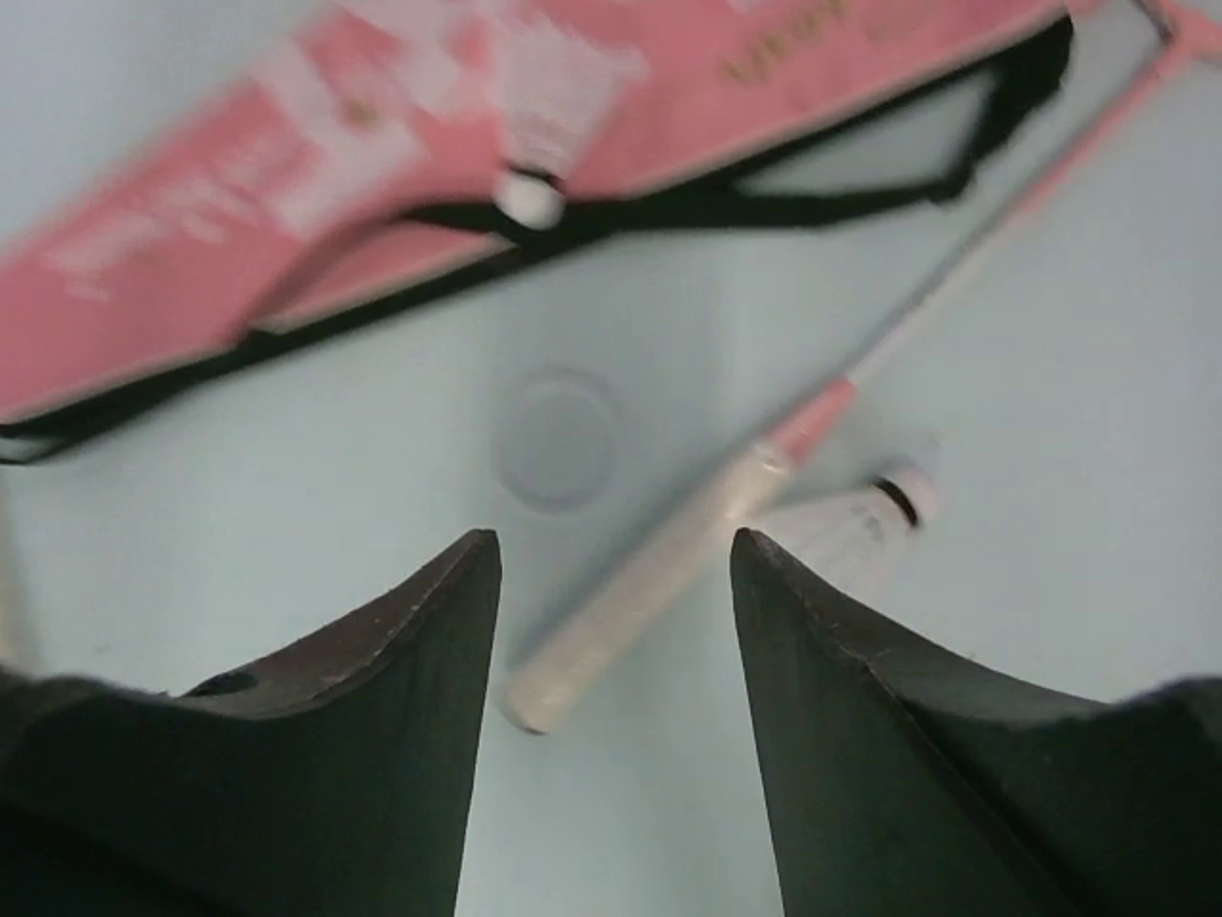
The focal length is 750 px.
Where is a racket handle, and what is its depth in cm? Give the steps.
Position in the image: (545, 688)
Edges: (514, 721), (775, 453)
Size in pixels = √((775 - 514)² + (721 - 453)²) = 374 px
Real size ≈ 16.2 cm
Distance from the camera = focal length · real size / size in pixels = 750 · 16.2 / 374 = 32.5 cm
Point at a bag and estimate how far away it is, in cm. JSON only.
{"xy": [426, 148], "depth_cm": 37.2}
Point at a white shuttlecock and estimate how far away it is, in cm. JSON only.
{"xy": [562, 85], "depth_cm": 35.2}
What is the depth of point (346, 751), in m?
0.07
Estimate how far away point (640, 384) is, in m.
0.35
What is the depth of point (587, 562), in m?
0.35
